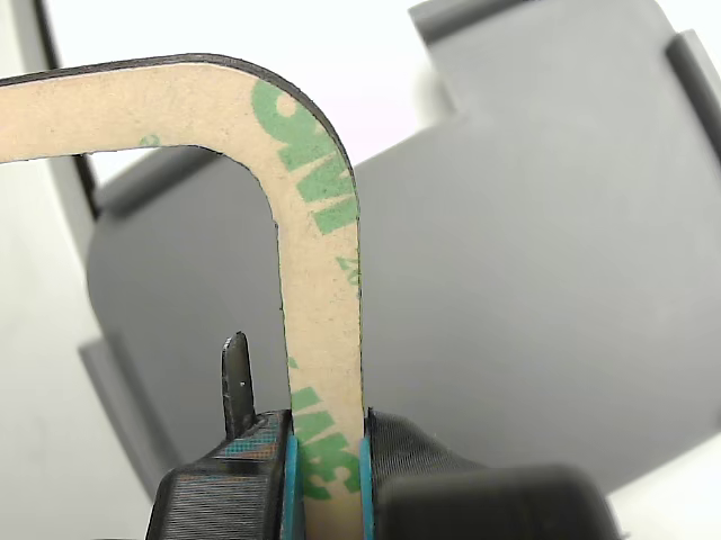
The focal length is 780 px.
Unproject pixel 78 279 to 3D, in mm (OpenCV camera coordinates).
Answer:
(-131, -4, 322)

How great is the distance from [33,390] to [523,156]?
24.5 centimetres

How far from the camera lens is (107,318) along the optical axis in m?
0.305

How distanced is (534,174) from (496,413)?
83 millimetres

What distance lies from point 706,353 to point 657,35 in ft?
0.370

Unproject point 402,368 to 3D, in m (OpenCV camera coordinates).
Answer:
(0.010, 0.028, 0.273)

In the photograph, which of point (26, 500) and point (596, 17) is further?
point (26, 500)

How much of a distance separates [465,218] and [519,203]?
0.063 ft

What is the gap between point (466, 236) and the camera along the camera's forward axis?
26.2 cm

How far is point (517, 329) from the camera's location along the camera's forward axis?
0.261 m

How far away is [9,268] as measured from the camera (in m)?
0.331

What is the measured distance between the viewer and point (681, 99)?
0.242 meters

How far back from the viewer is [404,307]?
0.270 meters

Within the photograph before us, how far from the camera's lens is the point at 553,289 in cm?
25.7

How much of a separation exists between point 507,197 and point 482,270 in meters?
0.026

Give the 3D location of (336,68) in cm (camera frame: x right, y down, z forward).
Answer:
(-1.5, -9.1, 31.0)

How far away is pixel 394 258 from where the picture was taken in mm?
268

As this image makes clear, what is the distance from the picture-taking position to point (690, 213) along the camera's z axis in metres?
0.242

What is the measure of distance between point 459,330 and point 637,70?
0.111 m
